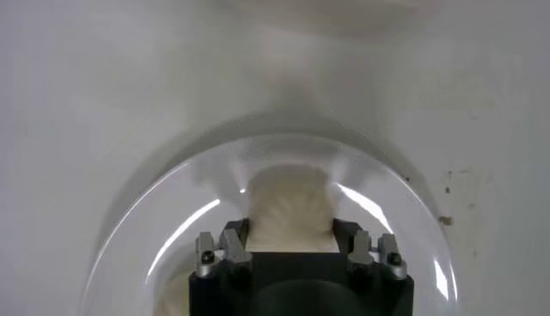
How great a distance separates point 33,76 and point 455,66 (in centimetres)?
37.4

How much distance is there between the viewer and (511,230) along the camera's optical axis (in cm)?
28.6

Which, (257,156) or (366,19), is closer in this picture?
(257,156)

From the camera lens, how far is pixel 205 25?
0.792 feet

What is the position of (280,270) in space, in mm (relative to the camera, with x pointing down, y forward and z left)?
(59, 148, -1)

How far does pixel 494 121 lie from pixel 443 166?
0.072 metres

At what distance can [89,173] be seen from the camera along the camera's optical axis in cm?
23.1

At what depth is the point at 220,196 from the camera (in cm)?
23.2

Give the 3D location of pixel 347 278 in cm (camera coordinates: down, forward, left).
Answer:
(6.2, 14.5, -3.6)

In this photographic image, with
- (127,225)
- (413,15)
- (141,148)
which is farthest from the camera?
(413,15)

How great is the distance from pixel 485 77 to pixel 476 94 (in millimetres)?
20

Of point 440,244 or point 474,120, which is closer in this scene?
point 440,244

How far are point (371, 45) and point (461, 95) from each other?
103 millimetres

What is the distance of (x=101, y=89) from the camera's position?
9.12 inches

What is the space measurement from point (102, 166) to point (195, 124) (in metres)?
0.084

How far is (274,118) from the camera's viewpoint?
0.823 ft

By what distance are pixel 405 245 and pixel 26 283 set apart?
31.8cm

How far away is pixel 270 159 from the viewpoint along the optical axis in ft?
0.754

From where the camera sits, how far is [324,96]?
25.7 centimetres

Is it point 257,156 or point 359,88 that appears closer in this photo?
point 257,156

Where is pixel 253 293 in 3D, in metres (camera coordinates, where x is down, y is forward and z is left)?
(0.063, 0.132, 0.012)

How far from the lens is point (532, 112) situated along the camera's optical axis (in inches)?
11.26

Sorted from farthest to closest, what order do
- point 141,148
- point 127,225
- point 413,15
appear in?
point 413,15 > point 141,148 > point 127,225
